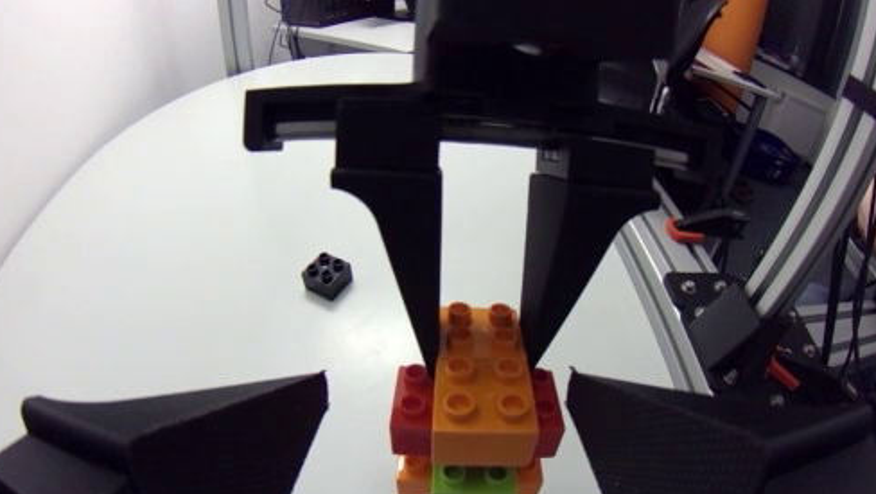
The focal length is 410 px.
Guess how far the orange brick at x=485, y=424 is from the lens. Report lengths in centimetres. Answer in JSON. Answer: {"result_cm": 11.3}
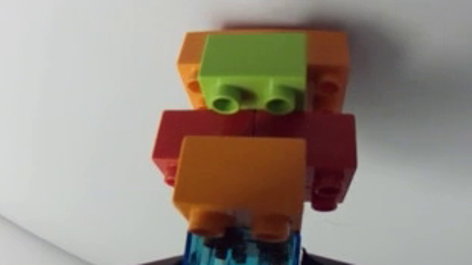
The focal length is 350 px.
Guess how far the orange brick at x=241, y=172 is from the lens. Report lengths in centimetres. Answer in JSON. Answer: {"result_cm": 7.4}
